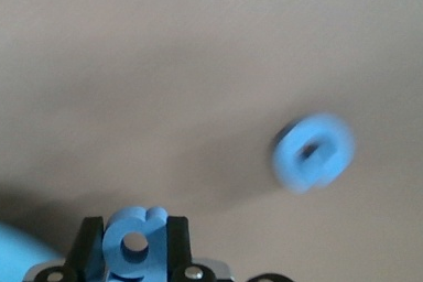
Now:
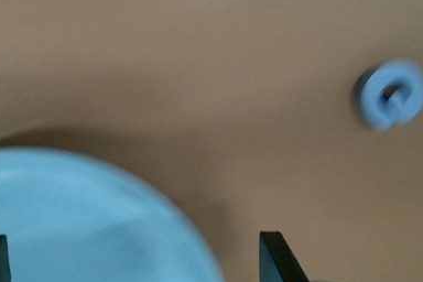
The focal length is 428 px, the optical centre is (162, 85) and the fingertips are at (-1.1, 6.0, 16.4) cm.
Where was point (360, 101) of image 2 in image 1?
[275, 159]
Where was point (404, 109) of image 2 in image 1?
[326, 169]
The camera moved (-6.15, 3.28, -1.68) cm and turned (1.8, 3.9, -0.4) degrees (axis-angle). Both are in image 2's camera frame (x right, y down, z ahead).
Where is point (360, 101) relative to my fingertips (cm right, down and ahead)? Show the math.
In image 1: (275, 159)
Lens distortion: small
Without the rotation = (275, 159) rotated by (-1.8, -3.9, 0.4) degrees = (244, 172)
Shift in x = 244 - 360 = -116 px
Pixels from centre = 244 - 162 = 82 px
Depth = (focal length * move right - pixels from centre * move ahead) / shift = (428 * (-6.15) - 82 * (-1.68)) / (-116) = (-2632.2 - (-137.76)) / (-116) = -2494.44 / (-116) = 21.5 cm
Right of the camera = (x - centre x) * depth / focal length = (360 - 162) * 21.5 / 428 = 9.9 cm
Down from the camera = (y - centre y) * depth / focal length = (101 - 85) * 21.5 / 428 = 0.8 cm
From the fingertips = (right, down, depth) - fingertips = (9.9, 0.8, 21.5) - (-1.1, 6.0, 16.4) = (11.0, -5.2, 5.1) cm
Would closing now pinch that exact spot? no
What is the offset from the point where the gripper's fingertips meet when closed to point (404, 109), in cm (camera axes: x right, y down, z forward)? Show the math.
In image 1: (326, 169)
Lens distortion: small
Without the rotation = (326, 169) rotated by (-1.8, -3.9, 0.4) degrees = (294, 182)
Shift in x = 294 - 404 = -110 px
Pixels from centre = 294 - 162 = 132 px
Depth = (focal length * move right - pixels from centre * move ahead) / shift = (428 * (-6.15) - 132 * (-1.68)) / (-110) = (-2632.2 - (-221.76)) / (-110) = -2410.44 / (-110) = 21.9 cm
Right of the camera = (x - centre x) * depth / focal length = (404 - 162) * 21.9 / 428 = 12.4 cm
Down from the camera = (y - centre y) * depth / focal length = (109 - 85) * 21.9 / 428 = 1.2 cm
From the fingertips = (right, down, depth) - fingertips = (12.4, 1.2, 21.9) - (-1.1, 6.0, 16.4) = (13.5, -4.8, 5.5) cm
Would closing now pinch that exact spot? no
